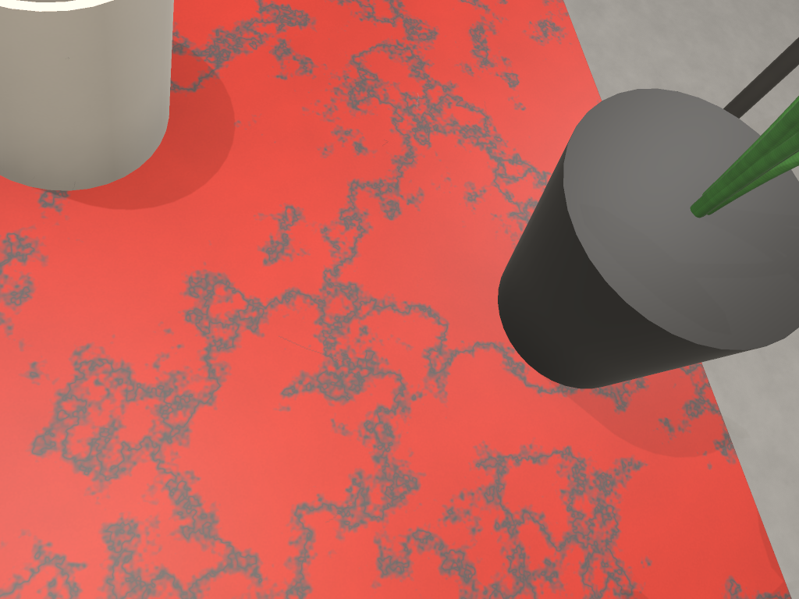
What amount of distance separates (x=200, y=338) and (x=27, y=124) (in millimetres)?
88

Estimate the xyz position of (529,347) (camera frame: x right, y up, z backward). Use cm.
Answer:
(4.9, -1.8, -29.9)

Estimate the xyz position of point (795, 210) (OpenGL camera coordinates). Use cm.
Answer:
(13.2, 3.0, -26.4)

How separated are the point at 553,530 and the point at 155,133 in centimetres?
20.5

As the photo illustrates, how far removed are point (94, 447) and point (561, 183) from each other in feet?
0.555

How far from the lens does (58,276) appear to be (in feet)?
0.889

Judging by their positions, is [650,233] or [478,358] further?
[478,358]

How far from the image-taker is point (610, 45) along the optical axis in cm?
138.2

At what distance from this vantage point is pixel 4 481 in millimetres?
241

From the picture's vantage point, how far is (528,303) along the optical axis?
282mm

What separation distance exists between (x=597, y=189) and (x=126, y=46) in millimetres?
148

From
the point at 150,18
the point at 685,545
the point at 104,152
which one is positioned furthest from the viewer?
the point at 685,545

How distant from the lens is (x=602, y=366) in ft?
0.900

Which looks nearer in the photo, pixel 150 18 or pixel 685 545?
pixel 150 18

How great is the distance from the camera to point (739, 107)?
1174mm

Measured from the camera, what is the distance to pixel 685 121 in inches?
10.46

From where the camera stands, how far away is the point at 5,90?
233 millimetres

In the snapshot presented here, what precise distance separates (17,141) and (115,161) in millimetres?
34

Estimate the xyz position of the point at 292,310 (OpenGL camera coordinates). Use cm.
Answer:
(-4.0, -0.4, -29.1)

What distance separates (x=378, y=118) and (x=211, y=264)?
0.101 metres

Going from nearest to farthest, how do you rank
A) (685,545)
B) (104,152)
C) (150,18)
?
(150,18)
(104,152)
(685,545)

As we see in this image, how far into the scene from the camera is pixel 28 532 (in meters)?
0.238
